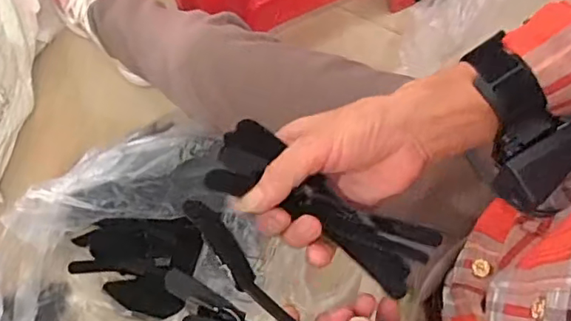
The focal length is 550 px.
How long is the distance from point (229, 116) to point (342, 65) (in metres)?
0.113

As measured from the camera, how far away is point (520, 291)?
32.1 centimetres

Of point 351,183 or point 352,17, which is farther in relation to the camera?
point 352,17

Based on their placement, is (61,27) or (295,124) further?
(61,27)

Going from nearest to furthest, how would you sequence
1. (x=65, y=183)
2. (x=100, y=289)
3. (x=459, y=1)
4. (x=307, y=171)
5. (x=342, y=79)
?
(x=307, y=171)
(x=342, y=79)
(x=65, y=183)
(x=100, y=289)
(x=459, y=1)

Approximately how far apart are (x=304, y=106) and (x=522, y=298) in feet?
0.829

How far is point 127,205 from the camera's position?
668mm

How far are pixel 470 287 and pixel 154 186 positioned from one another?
0.395 metres

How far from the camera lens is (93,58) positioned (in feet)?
2.987

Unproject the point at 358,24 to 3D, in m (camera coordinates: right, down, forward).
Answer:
(0.122, -0.229, 0.931)

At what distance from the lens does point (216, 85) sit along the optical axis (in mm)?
491

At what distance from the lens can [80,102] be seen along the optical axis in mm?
892

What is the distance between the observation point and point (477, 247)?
392 millimetres

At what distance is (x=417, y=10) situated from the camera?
2.952 ft

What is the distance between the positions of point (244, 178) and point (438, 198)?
186mm

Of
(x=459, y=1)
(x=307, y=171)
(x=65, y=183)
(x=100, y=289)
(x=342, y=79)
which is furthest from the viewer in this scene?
(x=459, y=1)

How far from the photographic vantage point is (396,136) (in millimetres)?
321

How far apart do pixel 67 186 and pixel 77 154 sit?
9.74 inches

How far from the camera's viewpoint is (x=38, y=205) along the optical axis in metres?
0.634

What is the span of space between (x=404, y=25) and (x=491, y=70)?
600 millimetres

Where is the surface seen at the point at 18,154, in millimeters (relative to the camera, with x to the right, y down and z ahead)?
(-401, -9, 834)

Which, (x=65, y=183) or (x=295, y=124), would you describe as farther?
(x=65, y=183)

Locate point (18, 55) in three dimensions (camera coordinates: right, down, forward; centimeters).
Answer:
(-39.0, -15.4, 81.2)
